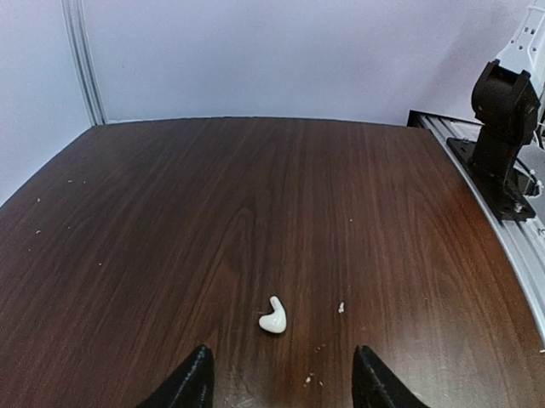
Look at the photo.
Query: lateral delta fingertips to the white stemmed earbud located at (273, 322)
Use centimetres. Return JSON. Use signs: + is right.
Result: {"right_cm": -0.6}
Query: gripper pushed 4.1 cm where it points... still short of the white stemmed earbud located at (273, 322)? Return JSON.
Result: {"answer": true}
